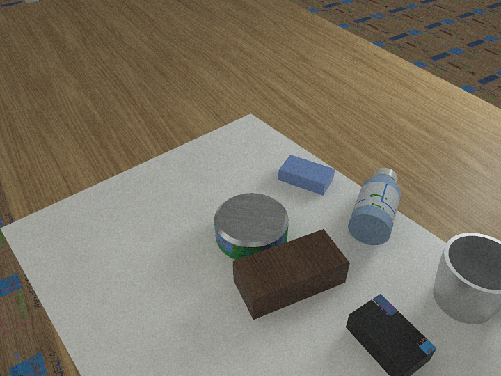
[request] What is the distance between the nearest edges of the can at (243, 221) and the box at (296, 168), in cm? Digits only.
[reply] 6
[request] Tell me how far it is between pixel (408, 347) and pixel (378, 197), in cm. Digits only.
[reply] 17
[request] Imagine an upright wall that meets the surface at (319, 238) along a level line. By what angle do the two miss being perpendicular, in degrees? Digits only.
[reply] 0
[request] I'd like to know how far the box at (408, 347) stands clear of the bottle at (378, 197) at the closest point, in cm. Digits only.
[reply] 8
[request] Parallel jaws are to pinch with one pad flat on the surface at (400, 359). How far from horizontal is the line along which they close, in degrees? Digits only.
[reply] 90
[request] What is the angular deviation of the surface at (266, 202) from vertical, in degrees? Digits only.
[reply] 90
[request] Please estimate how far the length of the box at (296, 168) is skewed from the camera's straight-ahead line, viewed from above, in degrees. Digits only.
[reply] 61
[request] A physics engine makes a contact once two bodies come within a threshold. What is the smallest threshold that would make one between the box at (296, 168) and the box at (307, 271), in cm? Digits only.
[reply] 9
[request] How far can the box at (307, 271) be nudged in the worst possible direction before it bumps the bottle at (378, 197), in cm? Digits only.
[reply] 4
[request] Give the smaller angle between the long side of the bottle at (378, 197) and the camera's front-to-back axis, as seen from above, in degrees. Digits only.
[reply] 24
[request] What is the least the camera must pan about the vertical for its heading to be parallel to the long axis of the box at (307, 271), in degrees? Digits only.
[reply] 66
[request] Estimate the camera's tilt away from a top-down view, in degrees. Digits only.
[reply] 48
